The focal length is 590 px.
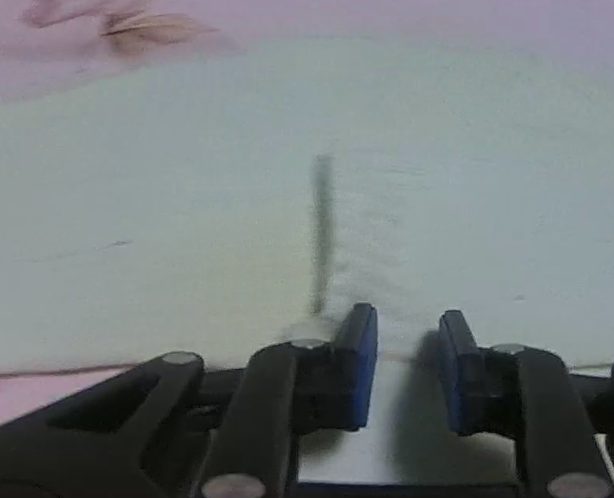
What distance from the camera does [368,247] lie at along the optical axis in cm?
16.8

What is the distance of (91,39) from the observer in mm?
240

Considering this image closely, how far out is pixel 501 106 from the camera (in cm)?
22.2

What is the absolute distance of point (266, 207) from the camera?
18.5cm

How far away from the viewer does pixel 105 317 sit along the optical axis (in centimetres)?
16.0

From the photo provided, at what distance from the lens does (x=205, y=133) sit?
204 millimetres

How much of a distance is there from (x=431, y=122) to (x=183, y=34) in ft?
0.388

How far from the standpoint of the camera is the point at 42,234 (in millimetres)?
175

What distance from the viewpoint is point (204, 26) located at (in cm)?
25.0

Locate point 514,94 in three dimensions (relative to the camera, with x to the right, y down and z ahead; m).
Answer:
(0.087, -0.065, 0.230)

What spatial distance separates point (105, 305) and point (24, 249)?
36 mm

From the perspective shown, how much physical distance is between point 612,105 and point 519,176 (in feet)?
0.280

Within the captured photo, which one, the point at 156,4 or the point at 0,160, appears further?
the point at 156,4

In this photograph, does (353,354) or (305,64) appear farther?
(305,64)

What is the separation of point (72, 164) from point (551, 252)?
0.163 meters

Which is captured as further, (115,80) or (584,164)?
(115,80)

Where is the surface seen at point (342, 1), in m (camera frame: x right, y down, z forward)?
(0.015, -0.122, 0.273)

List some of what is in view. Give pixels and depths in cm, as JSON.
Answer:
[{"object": "pale cloth", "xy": [423, 201], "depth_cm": 17.9}]
